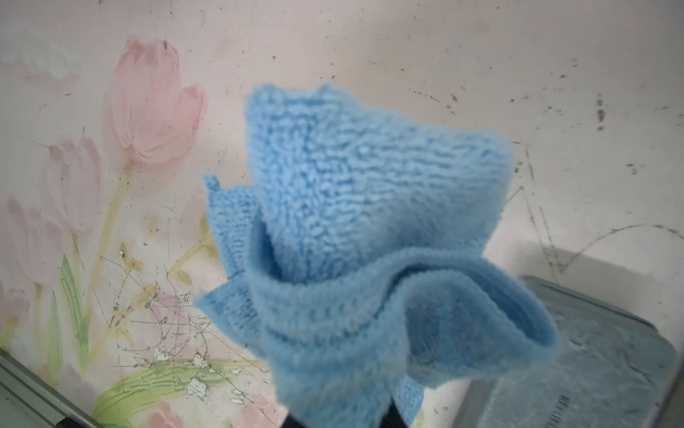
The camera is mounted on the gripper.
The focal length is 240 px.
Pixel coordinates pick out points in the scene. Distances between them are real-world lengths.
straight-line distance pixel [514, 61] to pixel [154, 264] ... 34.8 cm
est. distance pixel [227, 179] to pixel [510, 61] ... 22.7 cm
sensor-to-pixel [227, 179] distance ... 21.5 cm
pixel [128, 38] to pixel [265, 367] dist ... 31.8 cm
farther from lens, pixel [154, 264] or pixel [449, 65] ... pixel [154, 264]
sensor-to-pixel [510, 61] distance ... 15.3 cm
